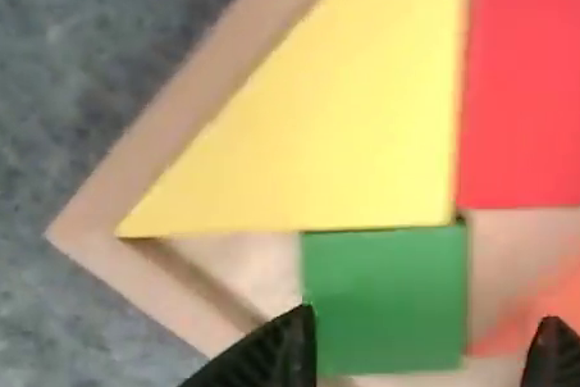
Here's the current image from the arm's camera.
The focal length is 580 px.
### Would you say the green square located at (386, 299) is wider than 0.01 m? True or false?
true

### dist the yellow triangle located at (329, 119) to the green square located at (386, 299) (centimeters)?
approximately 4.3 cm

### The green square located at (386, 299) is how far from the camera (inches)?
approximately 5.2 in

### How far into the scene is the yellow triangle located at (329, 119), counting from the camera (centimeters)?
approximately 11.7 cm

